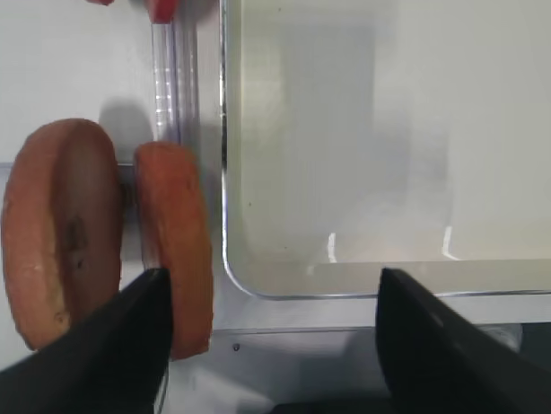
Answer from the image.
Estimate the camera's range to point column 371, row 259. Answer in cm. About 26.7 cm.
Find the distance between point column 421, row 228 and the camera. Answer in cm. About 26.3 cm.
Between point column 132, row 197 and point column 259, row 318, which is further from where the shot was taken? Point column 259, row 318.
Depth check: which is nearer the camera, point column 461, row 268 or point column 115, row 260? Point column 115, row 260.
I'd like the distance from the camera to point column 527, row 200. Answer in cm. About 26.2 cm.
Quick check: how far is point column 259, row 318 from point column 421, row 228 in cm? About 11.2 cm.
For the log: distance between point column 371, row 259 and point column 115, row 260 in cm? About 14.5 cm.
